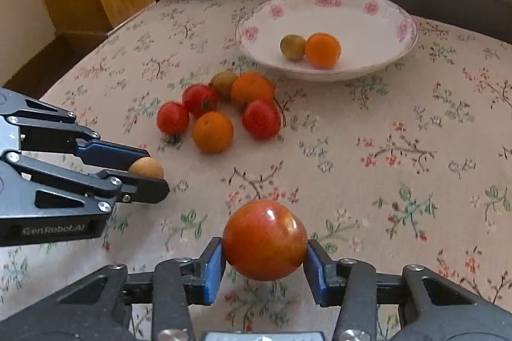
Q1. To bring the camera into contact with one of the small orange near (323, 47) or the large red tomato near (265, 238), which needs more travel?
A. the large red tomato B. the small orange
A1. B.

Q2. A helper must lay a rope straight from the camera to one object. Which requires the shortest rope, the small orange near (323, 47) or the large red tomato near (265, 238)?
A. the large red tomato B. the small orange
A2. A.

